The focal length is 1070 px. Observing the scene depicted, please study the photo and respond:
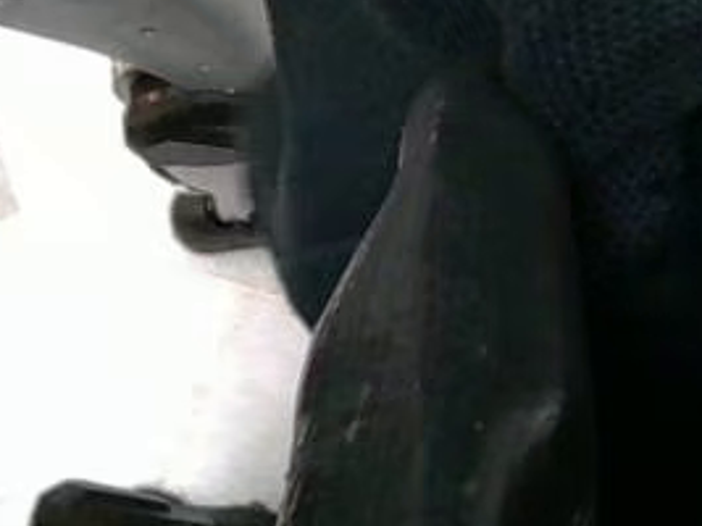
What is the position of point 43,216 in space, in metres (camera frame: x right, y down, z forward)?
(-0.248, -0.041, 0.918)

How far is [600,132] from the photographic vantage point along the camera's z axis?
6.8 cm

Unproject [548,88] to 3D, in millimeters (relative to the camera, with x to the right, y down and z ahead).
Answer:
(13, -12, 68)

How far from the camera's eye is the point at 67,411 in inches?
34.30

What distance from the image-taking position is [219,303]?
2.860ft

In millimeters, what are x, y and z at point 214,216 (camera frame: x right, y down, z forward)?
(-103, -38, 847)

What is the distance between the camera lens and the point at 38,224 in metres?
0.916

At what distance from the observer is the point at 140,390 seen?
0.864 m

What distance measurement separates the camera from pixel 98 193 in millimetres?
915

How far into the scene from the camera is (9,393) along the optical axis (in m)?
0.884

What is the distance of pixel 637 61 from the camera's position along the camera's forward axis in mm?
66

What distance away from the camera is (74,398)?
87.3cm
